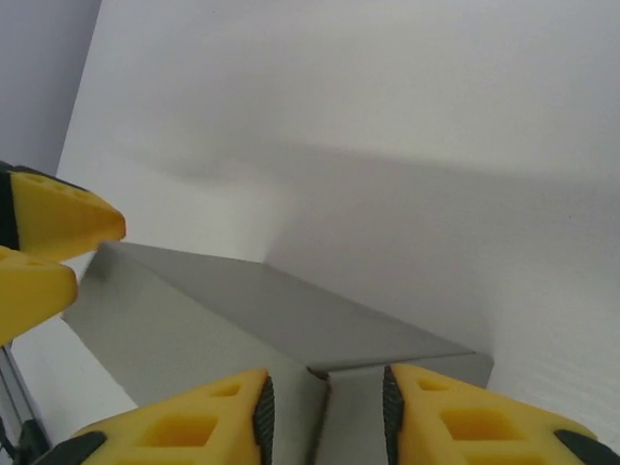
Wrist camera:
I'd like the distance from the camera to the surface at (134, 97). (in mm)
459 mm
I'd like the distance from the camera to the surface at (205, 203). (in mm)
330 mm
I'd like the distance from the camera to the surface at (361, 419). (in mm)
106 mm
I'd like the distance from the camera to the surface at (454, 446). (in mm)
60 mm
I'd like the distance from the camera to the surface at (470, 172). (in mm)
186 mm
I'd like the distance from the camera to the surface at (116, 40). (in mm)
526 mm
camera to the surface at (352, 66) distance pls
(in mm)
246 mm
